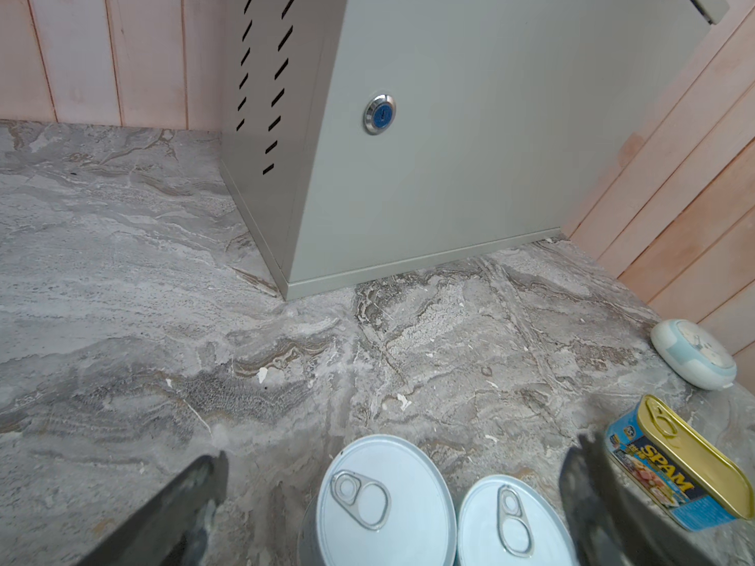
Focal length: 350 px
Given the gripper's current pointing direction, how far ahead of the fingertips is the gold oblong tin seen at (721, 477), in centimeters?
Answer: about 12.6 cm
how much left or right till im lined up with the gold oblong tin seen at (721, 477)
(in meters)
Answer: right 0.289 m
